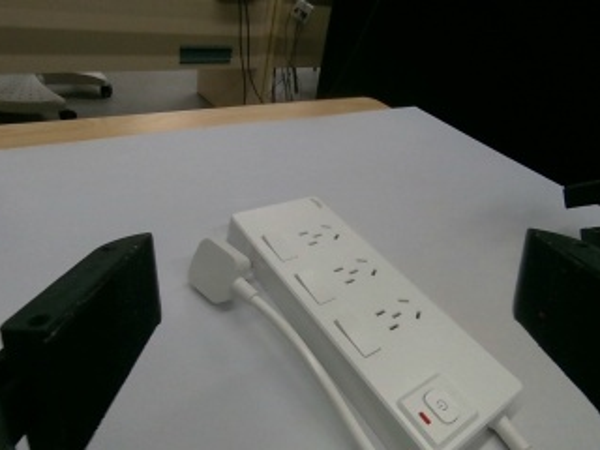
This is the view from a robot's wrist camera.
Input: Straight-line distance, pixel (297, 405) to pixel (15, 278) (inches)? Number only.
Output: 7.7
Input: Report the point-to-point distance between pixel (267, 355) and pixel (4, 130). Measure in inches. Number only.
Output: 15.5
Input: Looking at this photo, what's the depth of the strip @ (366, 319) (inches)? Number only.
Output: 10.1
